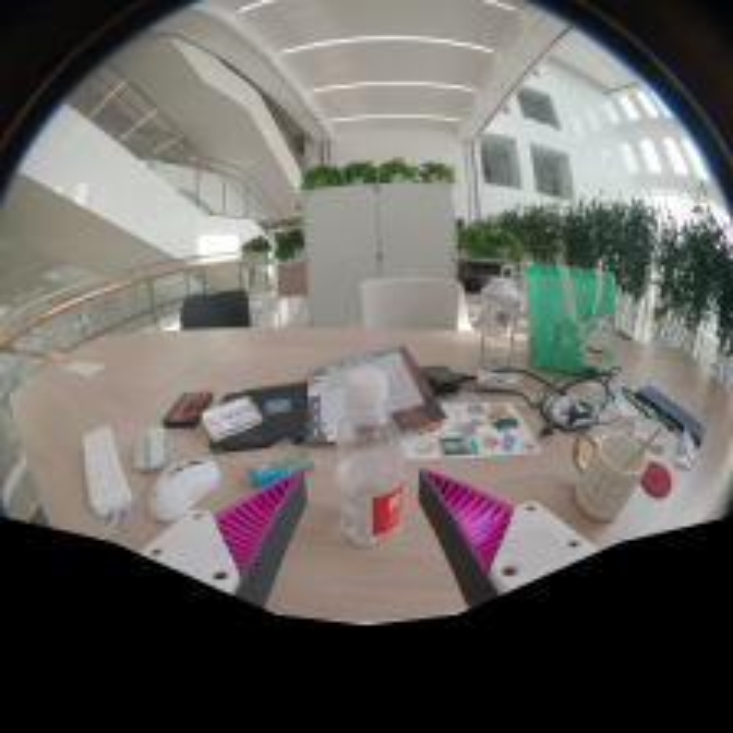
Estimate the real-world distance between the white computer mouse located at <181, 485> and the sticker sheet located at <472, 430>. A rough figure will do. About 41 cm apart.
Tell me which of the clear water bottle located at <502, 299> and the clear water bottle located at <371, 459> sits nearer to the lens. The clear water bottle located at <371, 459> is nearer the lens.
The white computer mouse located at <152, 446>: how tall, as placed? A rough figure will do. It's 4 cm tall.
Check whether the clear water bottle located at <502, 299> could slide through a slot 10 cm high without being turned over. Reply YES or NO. NO
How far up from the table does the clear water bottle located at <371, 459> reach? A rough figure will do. It's 17 cm tall.
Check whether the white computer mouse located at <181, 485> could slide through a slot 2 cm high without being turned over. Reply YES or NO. NO
